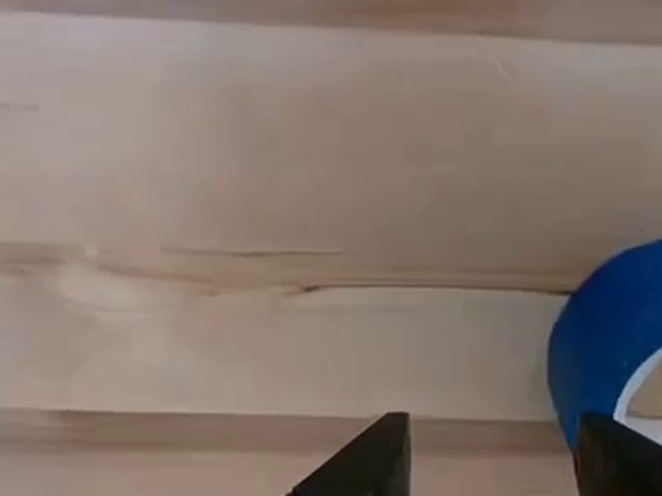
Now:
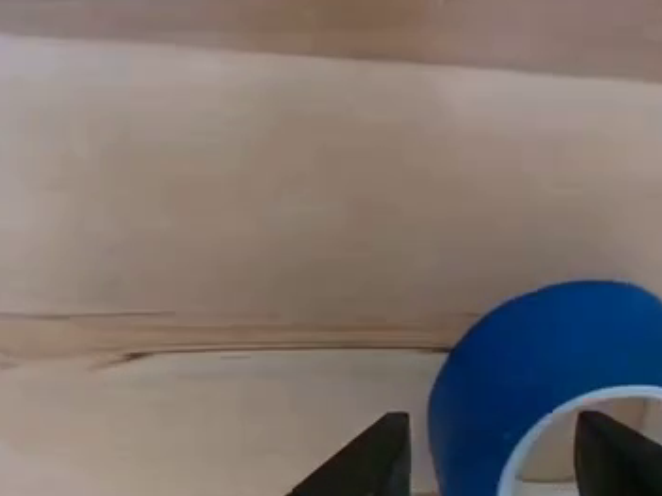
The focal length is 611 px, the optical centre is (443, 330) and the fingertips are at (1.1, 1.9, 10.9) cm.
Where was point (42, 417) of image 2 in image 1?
[235, 337]
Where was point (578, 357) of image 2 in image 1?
out of view
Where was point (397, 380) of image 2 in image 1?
[525, 317]
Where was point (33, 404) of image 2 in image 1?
[229, 326]
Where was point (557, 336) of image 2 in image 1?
out of view
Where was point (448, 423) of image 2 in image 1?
[567, 357]
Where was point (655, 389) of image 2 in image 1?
out of view
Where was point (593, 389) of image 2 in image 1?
out of view
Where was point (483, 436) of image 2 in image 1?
[600, 369]
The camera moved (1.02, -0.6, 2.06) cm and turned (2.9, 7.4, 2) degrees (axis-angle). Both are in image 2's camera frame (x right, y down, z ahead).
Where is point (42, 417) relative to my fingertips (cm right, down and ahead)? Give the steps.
In image 1: (235, 337)
Lens distortion: small
Corrected for the turn = (235, 337) rotated by (-2.9, -7.4, -2) degrees = (143, 378)
Parallax in x = 143 - 42 = 101 px
Pixels from centre = 143 - 443 = -300 px
Depth = (focal length * move right - pixels from centre * move ahead) / parallax = (611 * 1.02 - (-300) * 2.06) / 101 = (623.22 - (-618)) / 101 = 1241.22 / 101 = 12.3 cm
Right of the camera = (x - centre x) * depth / focal length = (42 - 443) * 12.3 / 611 = -8.1 cm
Down from the camera = (y - centre y) * depth / focal length = (417 - 330) * 12.3 / 611 = 1.8 cm
From the fingertips = (right, down, depth) - fingertips = (-8.1, 1.8, 12.3) - (1.1, 1.9, 10.9) = (-9.2, -0.1, 1.4) cm
Between the fingers? no
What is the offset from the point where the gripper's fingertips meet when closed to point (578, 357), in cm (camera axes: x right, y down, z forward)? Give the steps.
In image 1: out of view, so can't triangulate
Depth ≈ 10.8 cm
Right of the camera = (x - centre x) * depth / focal length = (578 - 443) * 10.8 / 611 = 2.4 cm
Down from the camera = (y - centre y) * depth / focal length = (357 - 330) * 10.8 / 611 = 0.5 cm
From the fingertips = (right, down, depth) - fingertips = (2.4, 0.5, 10.8) - (1.1, 1.9, 10.9) = (1.3, -1.4, -0.1) cm
Between the fingers? maybe
